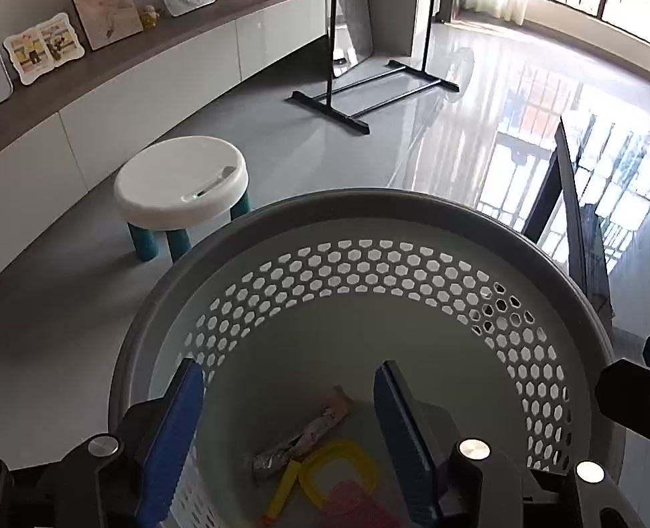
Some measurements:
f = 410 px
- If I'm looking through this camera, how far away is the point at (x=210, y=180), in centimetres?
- Somewhere near 70.0 centimetres.
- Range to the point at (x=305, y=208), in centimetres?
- It's about 26.3 centimetres away.
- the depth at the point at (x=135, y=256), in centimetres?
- Somewhere near 83.9 centimetres.
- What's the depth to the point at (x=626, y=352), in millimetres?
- 224 millimetres, roughly.
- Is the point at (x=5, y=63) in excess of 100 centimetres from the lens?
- no
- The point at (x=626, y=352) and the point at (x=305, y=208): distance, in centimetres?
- Best guess: 24.6 centimetres.
